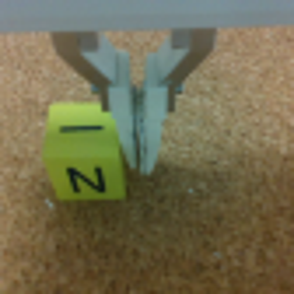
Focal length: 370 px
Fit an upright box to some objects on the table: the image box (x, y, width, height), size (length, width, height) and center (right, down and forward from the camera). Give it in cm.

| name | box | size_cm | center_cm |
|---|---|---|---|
| yellow letter block | [42, 102, 84, 98] | [7.6, 3.4, 3.9] | [-3.3, -1.3, 19.5] |

